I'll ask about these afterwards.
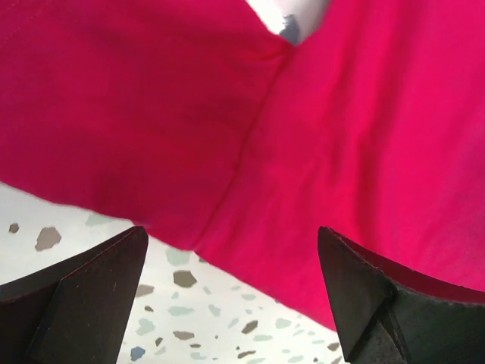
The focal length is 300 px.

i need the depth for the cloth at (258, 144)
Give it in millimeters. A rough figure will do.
around 174 mm
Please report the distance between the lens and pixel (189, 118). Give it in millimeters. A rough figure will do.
around 158 mm
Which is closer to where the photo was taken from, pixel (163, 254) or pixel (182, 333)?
pixel (163, 254)
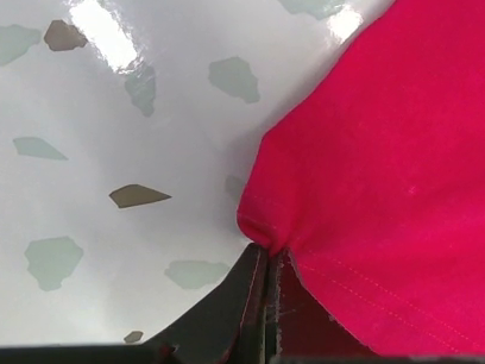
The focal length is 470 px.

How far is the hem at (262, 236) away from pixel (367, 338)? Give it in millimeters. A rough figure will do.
around 59 mm
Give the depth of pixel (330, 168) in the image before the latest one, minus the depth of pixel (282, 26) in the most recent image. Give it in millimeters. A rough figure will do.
65 mm
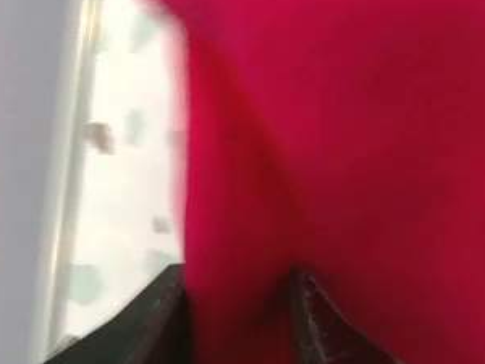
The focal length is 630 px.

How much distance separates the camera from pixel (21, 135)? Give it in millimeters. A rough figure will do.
around 230 mm
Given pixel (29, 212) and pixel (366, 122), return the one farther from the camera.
pixel (29, 212)
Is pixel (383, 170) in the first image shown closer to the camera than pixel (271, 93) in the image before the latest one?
no
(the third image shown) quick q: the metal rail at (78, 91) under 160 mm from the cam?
no
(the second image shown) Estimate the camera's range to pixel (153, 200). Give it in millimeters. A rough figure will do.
around 154 mm
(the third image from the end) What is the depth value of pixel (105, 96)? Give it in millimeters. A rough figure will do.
around 142 mm
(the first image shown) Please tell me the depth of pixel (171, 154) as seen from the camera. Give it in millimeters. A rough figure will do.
around 166 mm
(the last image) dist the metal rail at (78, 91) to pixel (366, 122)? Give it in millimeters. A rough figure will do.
around 115 mm
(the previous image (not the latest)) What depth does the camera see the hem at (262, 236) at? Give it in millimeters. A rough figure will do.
around 158 mm
